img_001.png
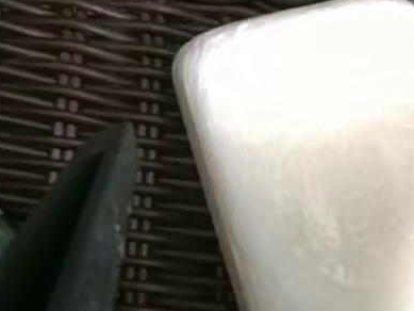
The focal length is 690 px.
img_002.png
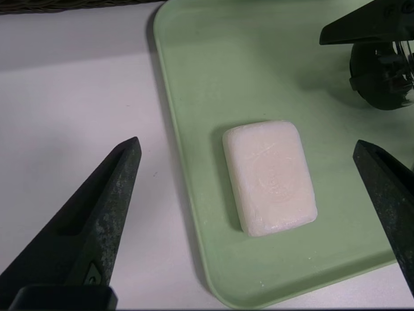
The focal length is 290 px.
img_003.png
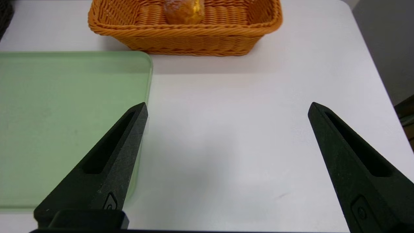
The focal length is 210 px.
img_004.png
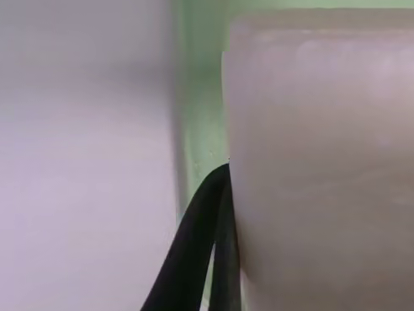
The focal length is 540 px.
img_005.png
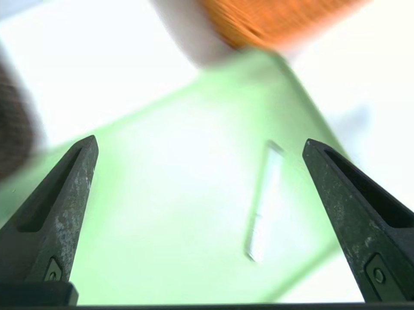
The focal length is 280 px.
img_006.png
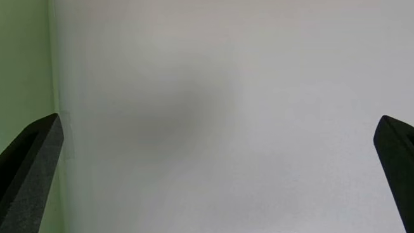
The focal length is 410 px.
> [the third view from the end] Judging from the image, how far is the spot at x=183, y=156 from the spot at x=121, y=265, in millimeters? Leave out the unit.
62
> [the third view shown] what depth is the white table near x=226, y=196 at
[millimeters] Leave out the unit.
286
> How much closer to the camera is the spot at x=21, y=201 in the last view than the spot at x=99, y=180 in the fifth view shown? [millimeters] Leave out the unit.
216
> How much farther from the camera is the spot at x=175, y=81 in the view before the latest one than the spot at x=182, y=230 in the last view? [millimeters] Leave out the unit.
83
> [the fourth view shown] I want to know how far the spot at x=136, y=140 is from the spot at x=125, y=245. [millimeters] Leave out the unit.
51
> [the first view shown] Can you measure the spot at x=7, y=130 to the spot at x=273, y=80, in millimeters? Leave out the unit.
68
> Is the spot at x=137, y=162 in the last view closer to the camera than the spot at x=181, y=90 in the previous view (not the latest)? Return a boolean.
True
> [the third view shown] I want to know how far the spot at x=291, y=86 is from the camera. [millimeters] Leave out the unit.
369
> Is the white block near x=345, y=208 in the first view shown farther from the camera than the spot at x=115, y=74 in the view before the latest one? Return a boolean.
False
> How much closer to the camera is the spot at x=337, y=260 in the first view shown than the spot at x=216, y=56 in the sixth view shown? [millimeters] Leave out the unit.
133
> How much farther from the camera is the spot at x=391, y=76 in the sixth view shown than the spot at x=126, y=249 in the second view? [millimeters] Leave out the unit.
66
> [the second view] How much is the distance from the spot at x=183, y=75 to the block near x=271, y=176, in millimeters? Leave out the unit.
116
